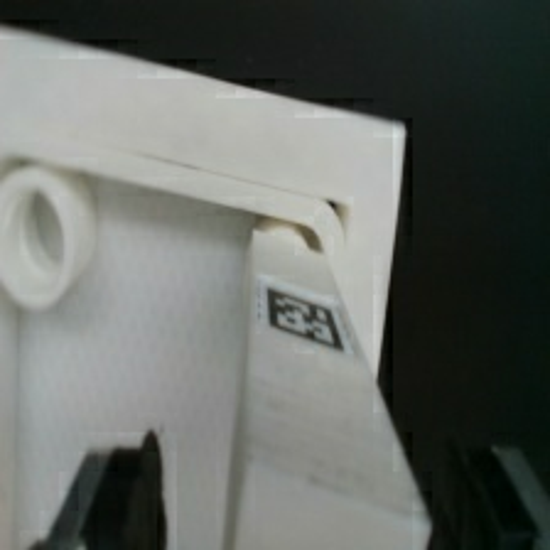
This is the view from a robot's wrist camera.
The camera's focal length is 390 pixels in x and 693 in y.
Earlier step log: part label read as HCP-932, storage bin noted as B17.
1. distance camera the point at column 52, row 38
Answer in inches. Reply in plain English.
Maybe 6.7 inches.
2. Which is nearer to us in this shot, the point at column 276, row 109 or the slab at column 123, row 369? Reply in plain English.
The point at column 276, row 109 is in front.
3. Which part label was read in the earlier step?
The part label was read as HCP-932.
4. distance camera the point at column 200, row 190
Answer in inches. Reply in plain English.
The camera is 6.3 inches from the point at column 200, row 190.
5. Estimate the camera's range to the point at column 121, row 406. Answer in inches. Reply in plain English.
Close to 7.7 inches.
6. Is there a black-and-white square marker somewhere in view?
Yes, there is a black-and-white square marker in view.
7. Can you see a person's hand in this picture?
No, there is no person's hand in the picture.
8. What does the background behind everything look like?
The background is a plain, very dark, almost black surface.
